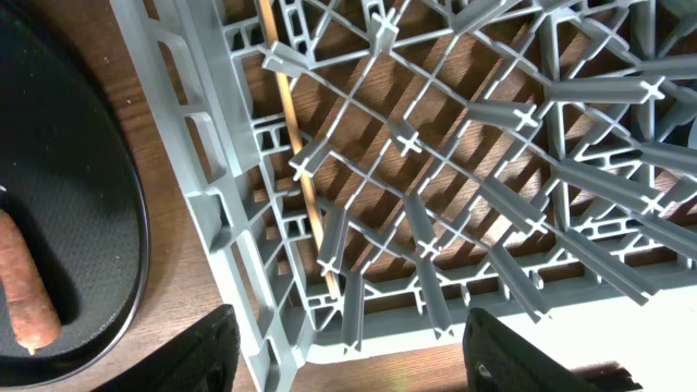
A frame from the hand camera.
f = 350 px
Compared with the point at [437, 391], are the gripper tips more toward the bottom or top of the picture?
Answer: top
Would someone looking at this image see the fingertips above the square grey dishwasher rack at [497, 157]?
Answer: no
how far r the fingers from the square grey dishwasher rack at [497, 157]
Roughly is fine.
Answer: 20 centimetres
